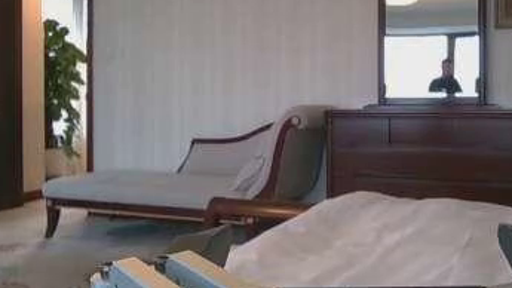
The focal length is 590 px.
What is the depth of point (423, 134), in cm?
331.7
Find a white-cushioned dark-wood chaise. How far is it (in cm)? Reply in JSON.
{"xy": [270, 162], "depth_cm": 331.9}
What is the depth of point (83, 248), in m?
3.493
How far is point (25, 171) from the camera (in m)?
4.860
